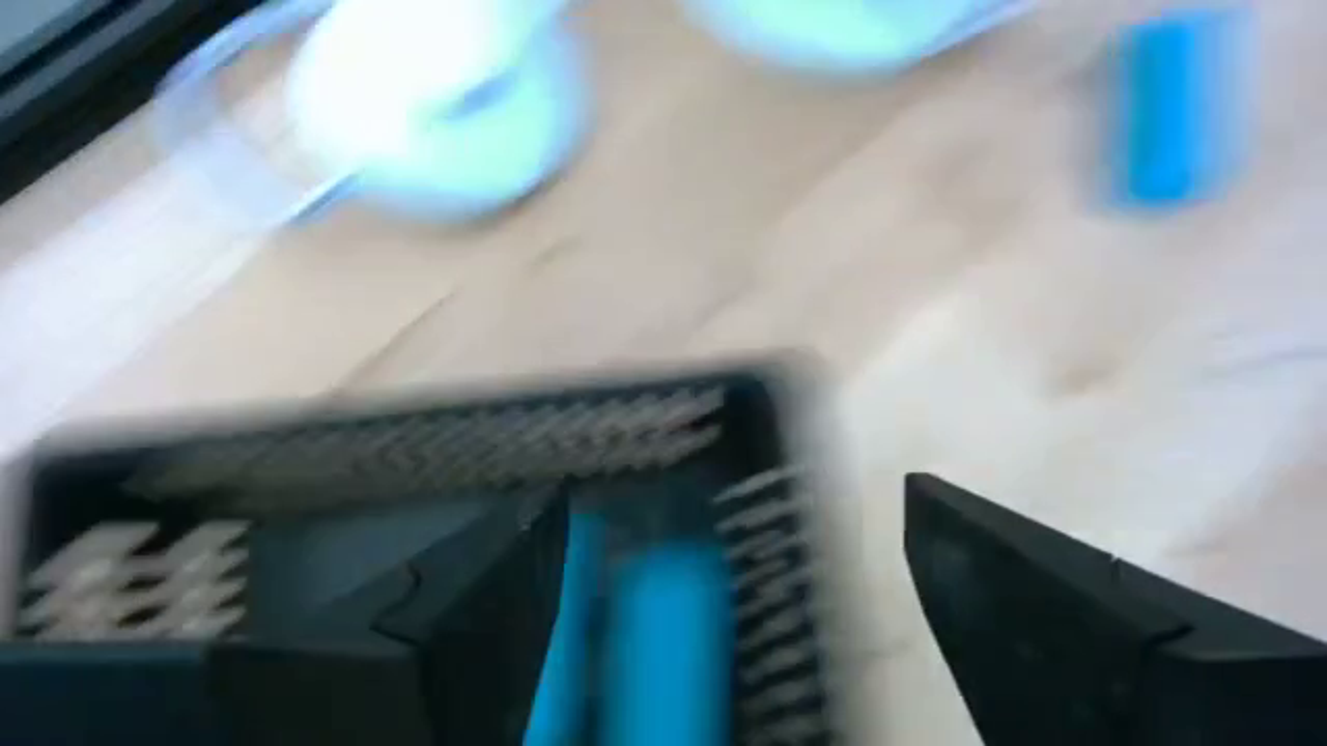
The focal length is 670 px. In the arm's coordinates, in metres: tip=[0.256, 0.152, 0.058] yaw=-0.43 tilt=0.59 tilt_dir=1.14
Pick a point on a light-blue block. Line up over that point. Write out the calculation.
Light-blue block: at (664, 620)
Going straight down, the gripper lands at: (712, 514)
Offset right in the image ≈ -0.012 m
Offset up in the image ≈ -0.023 m
Image right, in the arm's axes = (cos(yaw), sin(yaw)) = (cos(-0.43), sin(-0.43)) = (0.909, -0.417)
Image up, in the arm's axes = (-sin(yaw), cos(yaw)) = (0.417, 0.909)
Move = offset right · image right + offset up · image up = -0.012 · (0.909, -0.417) + (-0.023) · (0.417, 0.909) = (-0.020, -0.016) m
New position = tip + move = (0.256, 0.152) + (-0.020, -0.016) = (0.236, 0.136) m
Distance to move = √((-0.020)² + (-0.016)²) = 0.026 m
Lined up to begin with (within 0.02 m)? 0.026 ≥ 0.02, so no
